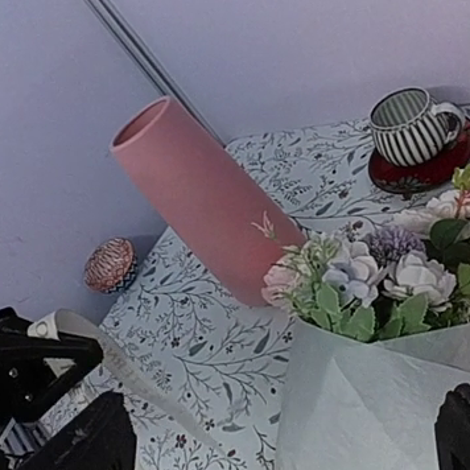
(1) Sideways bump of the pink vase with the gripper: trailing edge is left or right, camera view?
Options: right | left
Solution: right
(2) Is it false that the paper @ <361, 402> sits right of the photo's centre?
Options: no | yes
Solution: no
